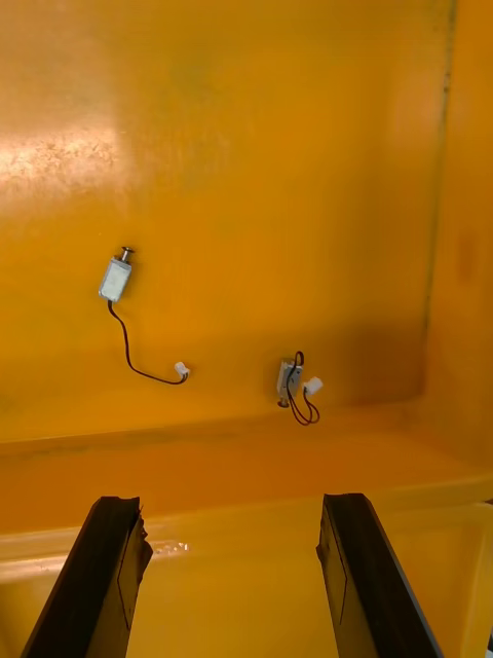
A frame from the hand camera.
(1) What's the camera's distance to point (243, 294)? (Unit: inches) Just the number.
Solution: 8.7
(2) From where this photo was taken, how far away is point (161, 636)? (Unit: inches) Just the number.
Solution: 12.0
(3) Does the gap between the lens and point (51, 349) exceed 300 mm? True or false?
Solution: false
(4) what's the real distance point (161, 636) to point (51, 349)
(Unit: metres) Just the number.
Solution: 0.244
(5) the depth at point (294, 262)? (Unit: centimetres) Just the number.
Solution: 21.8
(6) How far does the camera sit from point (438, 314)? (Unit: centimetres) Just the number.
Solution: 22.8
